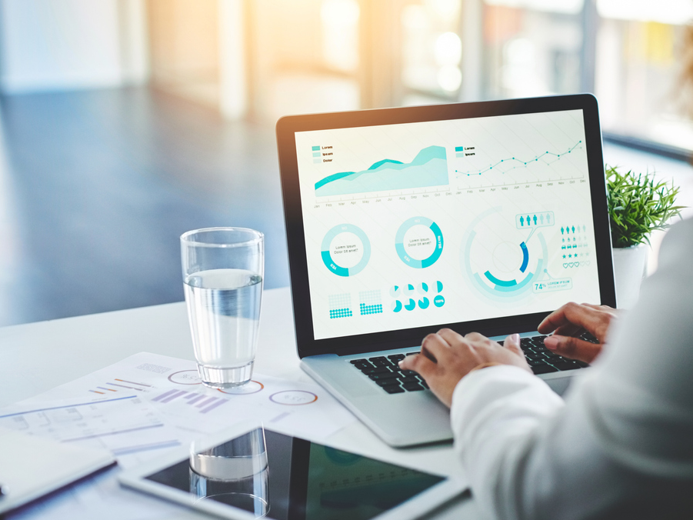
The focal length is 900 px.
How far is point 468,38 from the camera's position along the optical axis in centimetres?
609

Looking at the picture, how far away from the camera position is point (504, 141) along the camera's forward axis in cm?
109

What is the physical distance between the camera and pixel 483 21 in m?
6.06

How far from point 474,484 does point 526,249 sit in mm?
473

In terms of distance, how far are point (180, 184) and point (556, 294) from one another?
452 centimetres

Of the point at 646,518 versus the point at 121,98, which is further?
the point at 121,98

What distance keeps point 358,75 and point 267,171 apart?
1656 millimetres

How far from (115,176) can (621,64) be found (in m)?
3.20

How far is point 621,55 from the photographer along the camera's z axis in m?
5.49

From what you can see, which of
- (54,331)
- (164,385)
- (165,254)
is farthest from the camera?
(165,254)

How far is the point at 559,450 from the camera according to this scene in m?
0.58

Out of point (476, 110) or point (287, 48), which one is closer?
point (476, 110)

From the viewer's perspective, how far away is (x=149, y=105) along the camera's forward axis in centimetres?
826

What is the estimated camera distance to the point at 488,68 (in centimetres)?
617

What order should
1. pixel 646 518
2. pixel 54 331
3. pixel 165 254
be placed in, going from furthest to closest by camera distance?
1. pixel 165 254
2. pixel 54 331
3. pixel 646 518

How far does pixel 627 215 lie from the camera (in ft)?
3.72

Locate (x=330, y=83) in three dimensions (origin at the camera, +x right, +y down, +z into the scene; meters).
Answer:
(-0.13, -1.43, 7.28)

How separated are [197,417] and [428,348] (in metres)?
0.24

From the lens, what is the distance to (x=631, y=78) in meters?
5.49

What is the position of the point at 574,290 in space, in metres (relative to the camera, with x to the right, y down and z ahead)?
(0.28, 0.04, 1.11)

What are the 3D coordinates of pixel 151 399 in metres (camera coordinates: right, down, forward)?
(-0.20, 0.14, 0.93)

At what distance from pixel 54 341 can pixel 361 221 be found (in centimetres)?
41

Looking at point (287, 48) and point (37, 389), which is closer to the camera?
point (37, 389)
